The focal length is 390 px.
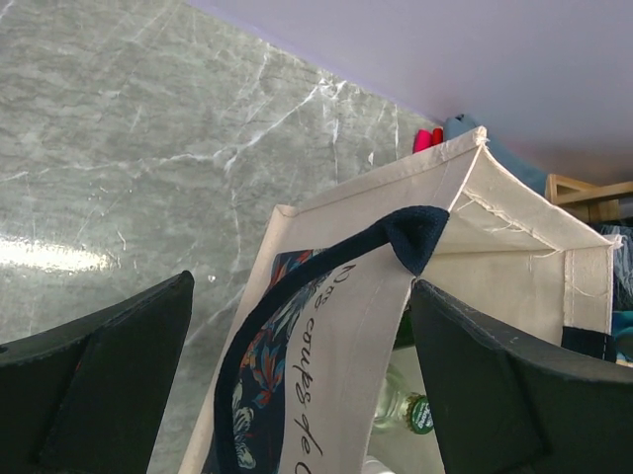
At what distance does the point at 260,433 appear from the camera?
0.852ft

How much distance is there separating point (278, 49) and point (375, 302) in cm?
37.0

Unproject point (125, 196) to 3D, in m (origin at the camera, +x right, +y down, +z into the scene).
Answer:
(-0.172, -0.039, 0.348)

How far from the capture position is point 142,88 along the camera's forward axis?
364 mm

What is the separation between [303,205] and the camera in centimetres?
39.8

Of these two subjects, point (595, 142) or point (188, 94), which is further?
point (595, 142)

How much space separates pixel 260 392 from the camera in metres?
0.269

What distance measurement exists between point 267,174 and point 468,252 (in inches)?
8.67

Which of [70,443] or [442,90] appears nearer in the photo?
[70,443]

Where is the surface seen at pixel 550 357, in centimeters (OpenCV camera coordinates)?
(4.5, 2.3, 7.4)

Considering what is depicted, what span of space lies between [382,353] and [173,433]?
0.911 ft

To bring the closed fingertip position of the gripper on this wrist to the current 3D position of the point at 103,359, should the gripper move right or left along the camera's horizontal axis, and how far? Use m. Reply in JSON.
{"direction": "left", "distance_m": 0.043}

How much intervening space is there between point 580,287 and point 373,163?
290 millimetres

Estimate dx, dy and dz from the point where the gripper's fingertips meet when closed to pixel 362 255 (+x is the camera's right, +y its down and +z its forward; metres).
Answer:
(0.031, -0.009, 0.058)

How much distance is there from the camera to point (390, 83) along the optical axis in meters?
0.499

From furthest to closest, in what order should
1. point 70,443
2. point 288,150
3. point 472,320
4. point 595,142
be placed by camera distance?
1. point 595,142
2. point 288,150
3. point 472,320
4. point 70,443

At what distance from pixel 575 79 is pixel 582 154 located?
213 mm

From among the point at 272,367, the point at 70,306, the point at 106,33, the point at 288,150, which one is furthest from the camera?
the point at 288,150

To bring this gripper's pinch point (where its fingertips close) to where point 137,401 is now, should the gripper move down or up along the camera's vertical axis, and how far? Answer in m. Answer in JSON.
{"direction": "down", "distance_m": 0.027}

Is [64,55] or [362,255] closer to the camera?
[362,255]

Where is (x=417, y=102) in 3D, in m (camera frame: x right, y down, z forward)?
(0.141, -0.189, 0.531)

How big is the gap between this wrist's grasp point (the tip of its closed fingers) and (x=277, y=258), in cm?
24.8

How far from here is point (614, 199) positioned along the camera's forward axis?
652 mm

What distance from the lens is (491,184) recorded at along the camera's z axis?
0.219 m

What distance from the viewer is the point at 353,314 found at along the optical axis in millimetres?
188

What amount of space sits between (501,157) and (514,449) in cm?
56.6

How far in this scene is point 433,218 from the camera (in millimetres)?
179
